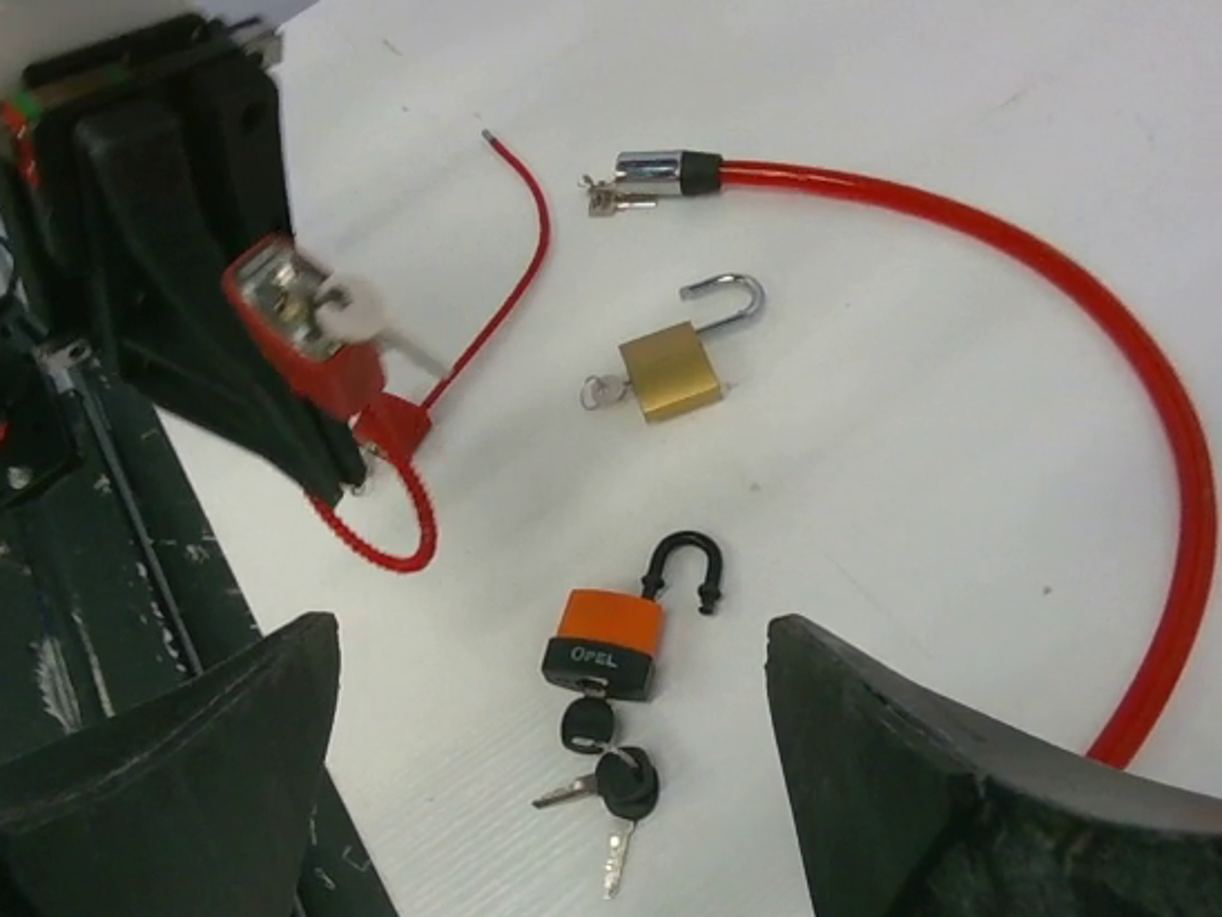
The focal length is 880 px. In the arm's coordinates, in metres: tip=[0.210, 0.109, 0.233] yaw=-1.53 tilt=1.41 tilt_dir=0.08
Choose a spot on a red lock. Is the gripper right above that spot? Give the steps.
Red lock: at (273, 284)
Where the gripper would land: (711, 858)
Gap right in the image ~ -0.056 m
Gap up in the image ~ 0.078 m
Image right, in the arm's axes = (cos(yaw), sin(yaw)) = (cos(-1.53), sin(-1.53)) = (0.041, -0.999)
Image up, in the arm's axes = (-sin(yaw), cos(yaw)) = (0.999, 0.041)
Move = gap right * image right + gap up * image up = -0.056 * (0.041, -0.999) + 0.078 * (0.999, 0.041) = (0.076, 0.059) m
New position = tip + move = (0.210, 0.109) + (0.076, 0.059) = (0.286, 0.168) m
Distance to move = sqrt(0.076**2 + 0.059**2) = 0.096 m
Lined up (within 0.02 m)? 0.096 >= 0.02, so no
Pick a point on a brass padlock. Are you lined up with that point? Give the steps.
Brass padlock: at (674, 382)
Where the gripper would land: (711, 858)
Gap right in the image ~ 0.004 m
Gap up in the image ~ 0.221 m
Image right, in the arm's axes = (cos(yaw), sin(yaw)) = (cos(-1.53), sin(-1.53)) = (0.041, -0.999)
Image up, in the arm's axes = (-sin(yaw), cos(yaw)) = (0.999, 0.041)
Move = gap right * image right + gap up * image up = 0.004 * (0.041, -0.999) + 0.221 * (0.999, 0.041) = (0.221, 0.005) m
New position = tip + move = (0.210, 0.109) + (0.221, 0.005) = (0.431, 0.114) m
Distance to move = sqrt(0.221**2 + 0.005**2) = 0.221 m
Lined up (within 0.02 m)? 0.221 >= 0.02, so no
